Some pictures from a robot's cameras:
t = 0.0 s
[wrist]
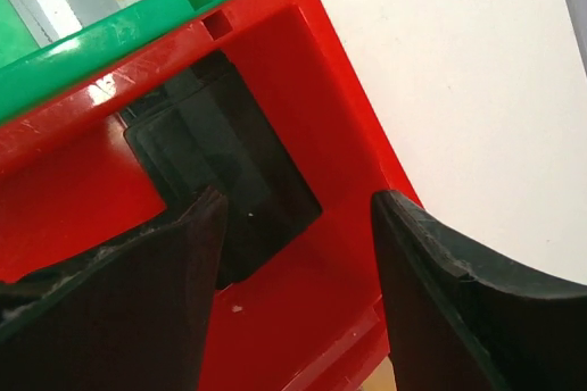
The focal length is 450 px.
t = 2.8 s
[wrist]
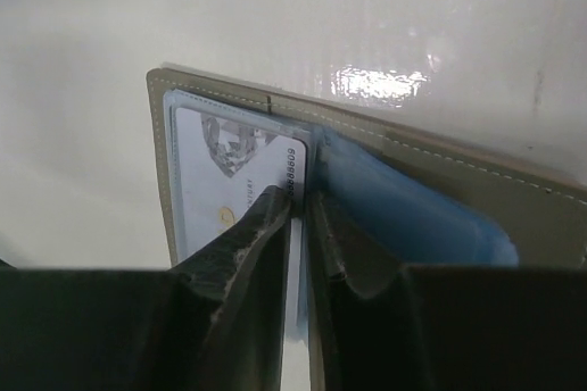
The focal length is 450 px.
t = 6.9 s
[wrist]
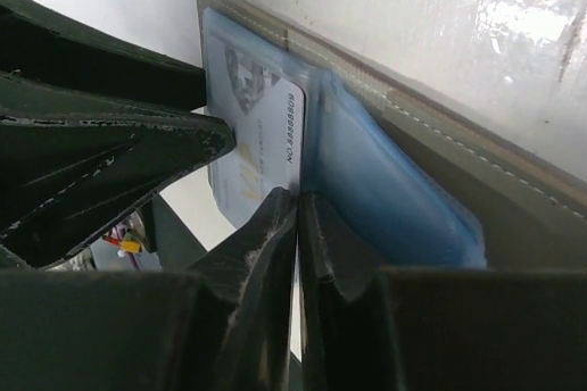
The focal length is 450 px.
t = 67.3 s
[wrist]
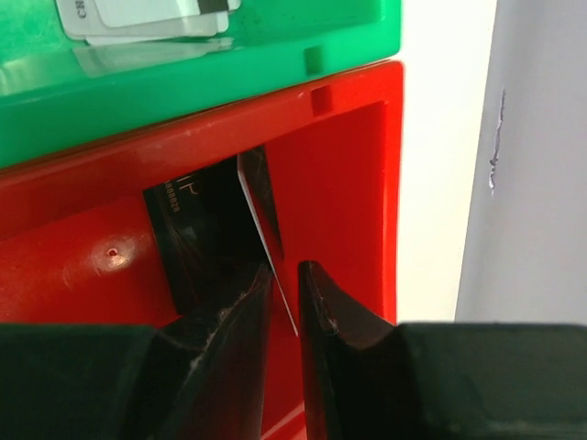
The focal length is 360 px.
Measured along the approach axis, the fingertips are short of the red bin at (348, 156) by 0.7 inches.
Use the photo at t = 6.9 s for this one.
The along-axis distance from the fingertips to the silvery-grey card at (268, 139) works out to 0.5 inches.
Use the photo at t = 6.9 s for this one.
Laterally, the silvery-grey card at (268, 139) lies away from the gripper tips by 0.4 inches left.
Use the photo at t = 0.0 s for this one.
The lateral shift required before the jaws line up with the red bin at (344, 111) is 0.6 inches right.
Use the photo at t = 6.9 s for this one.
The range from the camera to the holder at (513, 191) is 3.7 inches.
